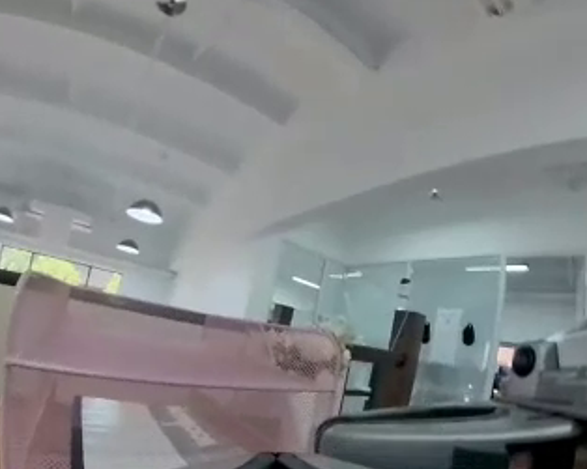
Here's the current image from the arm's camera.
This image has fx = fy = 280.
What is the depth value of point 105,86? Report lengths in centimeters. Roughly 323.7 centimeters.
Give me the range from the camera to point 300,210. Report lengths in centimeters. About 280.4 centimeters from the camera.
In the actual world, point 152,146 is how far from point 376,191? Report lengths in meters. It comes to 3.645 meters.
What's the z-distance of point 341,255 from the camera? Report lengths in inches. Somewhere near 178.3 inches.
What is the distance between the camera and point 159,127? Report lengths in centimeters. It's roughly 391.7 centimeters from the lens.
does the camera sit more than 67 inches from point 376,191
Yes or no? yes
